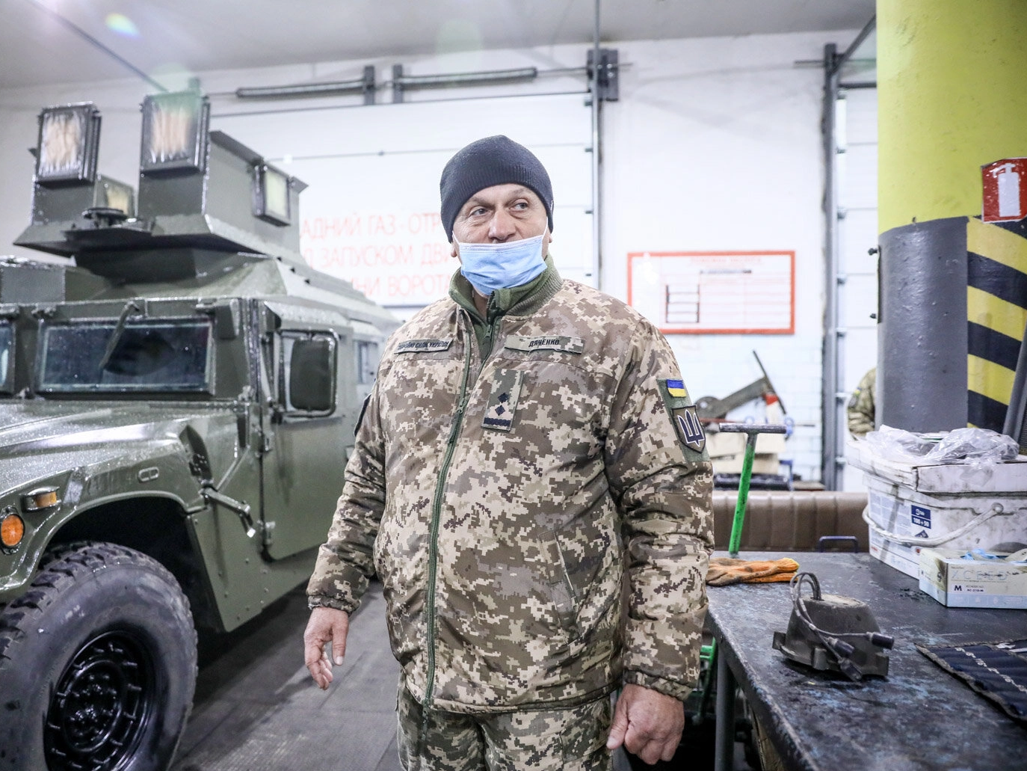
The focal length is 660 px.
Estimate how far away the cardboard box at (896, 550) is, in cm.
199.7
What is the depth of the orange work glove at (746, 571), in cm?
189.0
